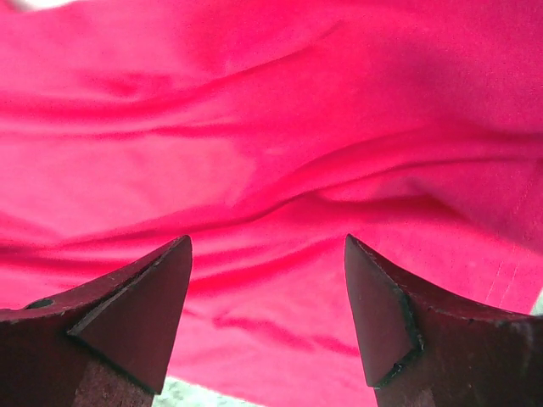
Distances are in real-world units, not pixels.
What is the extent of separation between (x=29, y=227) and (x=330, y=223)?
0.850ft

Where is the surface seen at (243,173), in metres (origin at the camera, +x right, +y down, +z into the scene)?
(-0.020, -0.016, 0.187)

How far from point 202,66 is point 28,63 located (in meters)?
0.113

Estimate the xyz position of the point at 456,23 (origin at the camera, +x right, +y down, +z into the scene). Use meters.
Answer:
(0.067, -0.067, 0.124)

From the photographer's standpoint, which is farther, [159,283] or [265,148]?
[265,148]

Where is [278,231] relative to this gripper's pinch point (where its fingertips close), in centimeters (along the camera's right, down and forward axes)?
(0.6, -0.1, 5.2)

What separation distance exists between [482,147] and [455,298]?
0.302ft

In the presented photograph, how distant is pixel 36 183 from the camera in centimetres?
24.7

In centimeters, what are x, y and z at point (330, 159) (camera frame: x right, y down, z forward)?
(2.6, -2.1, 16.8)

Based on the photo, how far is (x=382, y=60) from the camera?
0.136 m

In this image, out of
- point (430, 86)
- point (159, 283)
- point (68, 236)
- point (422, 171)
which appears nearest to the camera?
point (159, 283)

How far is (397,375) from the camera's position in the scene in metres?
0.081

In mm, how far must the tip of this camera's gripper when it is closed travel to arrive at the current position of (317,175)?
48

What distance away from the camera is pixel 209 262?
0.771 feet

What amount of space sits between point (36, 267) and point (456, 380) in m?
0.352

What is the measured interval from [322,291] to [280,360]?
0.314ft

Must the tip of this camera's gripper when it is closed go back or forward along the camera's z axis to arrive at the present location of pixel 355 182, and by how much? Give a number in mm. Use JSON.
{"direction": "forward", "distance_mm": 21}

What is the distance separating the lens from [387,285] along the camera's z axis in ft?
0.293

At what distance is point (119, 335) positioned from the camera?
82 mm

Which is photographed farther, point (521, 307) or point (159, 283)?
point (521, 307)

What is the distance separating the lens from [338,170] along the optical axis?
17.0 cm

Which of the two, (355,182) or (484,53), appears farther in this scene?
(355,182)

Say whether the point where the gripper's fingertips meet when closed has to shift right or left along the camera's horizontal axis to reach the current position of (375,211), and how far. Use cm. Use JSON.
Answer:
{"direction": "right", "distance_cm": 5.6}

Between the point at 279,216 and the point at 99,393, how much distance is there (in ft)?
0.431

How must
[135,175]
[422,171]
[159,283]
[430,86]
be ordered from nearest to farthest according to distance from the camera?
1. [159,283]
2. [430,86]
3. [422,171]
4. [135,175]

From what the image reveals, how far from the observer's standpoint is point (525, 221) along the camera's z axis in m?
0.153

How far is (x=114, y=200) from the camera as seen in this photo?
0.231 meters
